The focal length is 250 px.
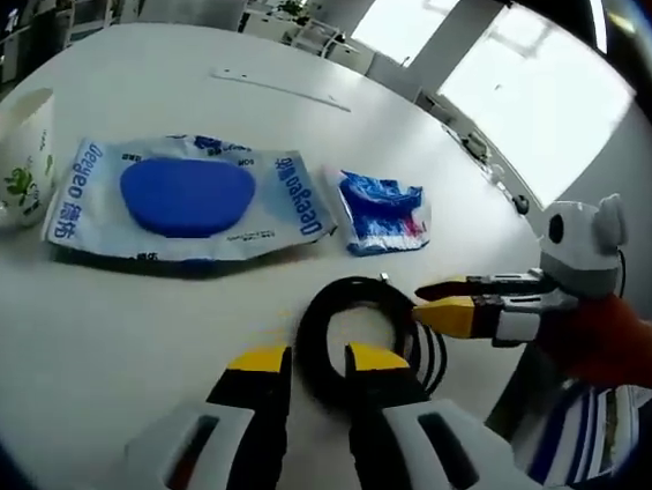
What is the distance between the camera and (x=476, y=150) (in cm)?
125.0

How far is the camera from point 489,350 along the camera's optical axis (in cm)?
23.6

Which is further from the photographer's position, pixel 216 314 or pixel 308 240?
pixel 308 240

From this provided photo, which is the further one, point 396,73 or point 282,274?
point 396,73

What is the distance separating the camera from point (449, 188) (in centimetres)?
47.8

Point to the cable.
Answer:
(364, 334)

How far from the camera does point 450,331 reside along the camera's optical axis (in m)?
0.150

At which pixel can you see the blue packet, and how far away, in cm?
[381,213], 25.1 cm

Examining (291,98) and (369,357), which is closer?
(369,357)

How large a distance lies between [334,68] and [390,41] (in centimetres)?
324.9

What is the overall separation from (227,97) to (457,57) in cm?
306.6

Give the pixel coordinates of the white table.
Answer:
(115,334)

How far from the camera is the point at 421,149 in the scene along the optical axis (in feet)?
1.806

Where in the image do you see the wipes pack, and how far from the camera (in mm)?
(185, 201), 145 mm

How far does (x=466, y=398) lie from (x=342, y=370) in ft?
0.498

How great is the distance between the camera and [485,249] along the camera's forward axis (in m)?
0.402

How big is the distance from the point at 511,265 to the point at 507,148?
2.110m

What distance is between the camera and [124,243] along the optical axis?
10.9 centimetres

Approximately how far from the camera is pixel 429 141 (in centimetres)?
68.6

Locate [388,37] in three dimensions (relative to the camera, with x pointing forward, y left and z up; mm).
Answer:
(2650, -997, 3177)

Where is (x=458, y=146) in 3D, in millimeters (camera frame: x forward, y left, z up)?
(1067, -701, 511)
